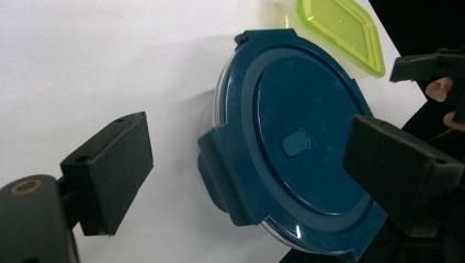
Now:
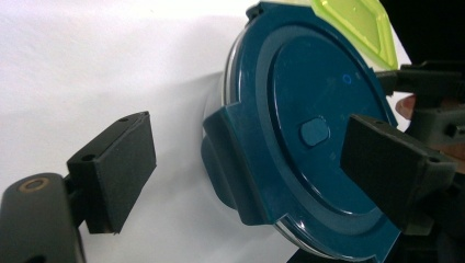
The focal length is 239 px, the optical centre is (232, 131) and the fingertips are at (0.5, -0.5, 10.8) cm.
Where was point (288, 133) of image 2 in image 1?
[271, 146]
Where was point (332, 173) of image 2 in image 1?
[312, 180]
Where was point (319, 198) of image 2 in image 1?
[300, 202]
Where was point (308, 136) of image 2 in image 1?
[289, 148]
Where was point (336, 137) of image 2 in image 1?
[316, 147]
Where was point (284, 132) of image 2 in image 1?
[267, 145]
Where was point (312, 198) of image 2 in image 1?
[293, 202]
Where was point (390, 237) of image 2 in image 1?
[370, 232]
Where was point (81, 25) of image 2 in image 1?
[92, 57]
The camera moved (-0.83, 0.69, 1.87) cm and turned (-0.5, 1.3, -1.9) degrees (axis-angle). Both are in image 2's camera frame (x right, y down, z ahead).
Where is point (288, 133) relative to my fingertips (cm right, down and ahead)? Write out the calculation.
In image 1: (271, 146)
Lens distortion: small
Corrected for the turn = (271, 146) rotated by (0.5, -1.3, 1.9) degrees = (265, 145)
Disparity in x = 265 - 288 = -23 px
Pixels from centre = 265 - 232 = 33 px
Depth = (focal length * move right - pixels from centre * move ahead) / disparity = (239 * (-0.83) - 33 * 1.87) / (-23) = (-198.37 - 61.71) / (-23) = -260.08 / (-23) = 11.3 cm
Right of the camera = (x - centre x) * depth / focal length = (288 - 232) * 11.3 / 239 = 2.6 cm
Down from the camera = (y - centre y) * depth / focal length = (133 - 131) * 11.3 / 239 = 0.1 cm
Offset = (right, down, depth) - fingertips = (2.6, 0.1, 11.3) - (0.5, -0.5, 10.8) = (2.1, 0.6, 0.5) cm
Is that point where the fingertips would close? maybe
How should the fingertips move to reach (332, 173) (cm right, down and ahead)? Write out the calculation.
In image 1: (312, 180)
Lens distortion: small
Corrected for the turn = (312, 180) rotated by (0.5, -1.3, 1.9) degrees = (304, 180)
Disparity in x = 304 - 332 = -28 px
Pixels from centre = 304 - 232 = 72 px
Depth = (focal length * move right - pixels from centre * move ahead) / disparity = (239 * (-0.83) - 72 * 1.87) / (-28) = (-198.37 - 134.64) / (-28) = -333.01 / (-28) = 11.9 cm
Right of the camera = (x - centre x) * depth / focal length = (332 - 232) * 11.9 / 239 = 5.0 cm
Down from the camera = (y - centre y) * depth / focal length = (173 - 131) * 11.9 / 239 = 2.1 cm
Offset = (right, down, depth) - fingertips = (5.0, 2.1, 11.9) - (0.5, -0.5, 10.8) = (4.5, 2.6, 1.1) cm
Is that point where the fingertips would close? no
